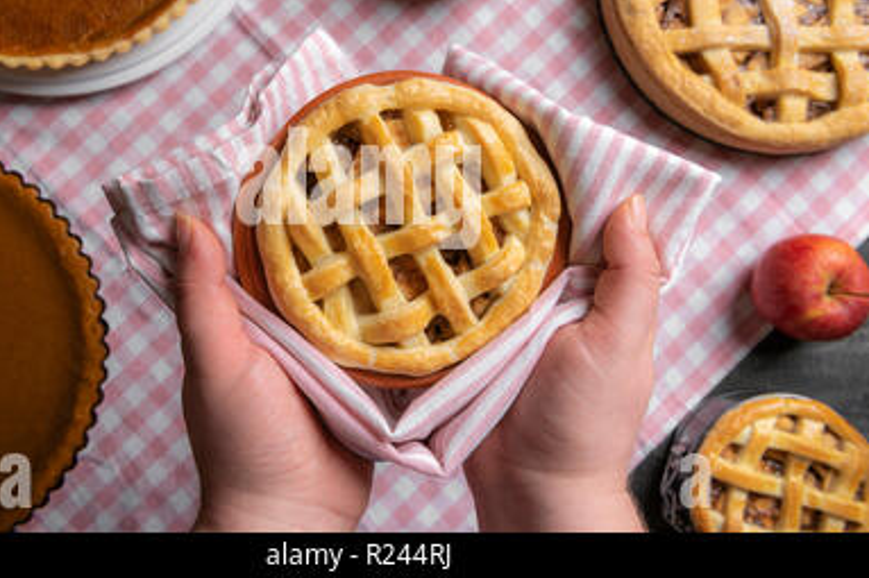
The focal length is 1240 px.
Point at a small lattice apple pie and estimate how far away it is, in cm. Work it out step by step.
Location: (407, 225)
Edges: (284, 316), (527, 134)
Apparent span = sqrt((527 - 284)**2 + (316 - 134)**2) = 304 px
Real span ~ 13.0 cm
Depth = focal length * real span / apparent span = 1240 * 13.0 / 304 = 53.0 cm
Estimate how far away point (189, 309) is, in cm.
53.7
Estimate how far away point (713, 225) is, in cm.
64.1
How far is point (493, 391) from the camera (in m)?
0.55
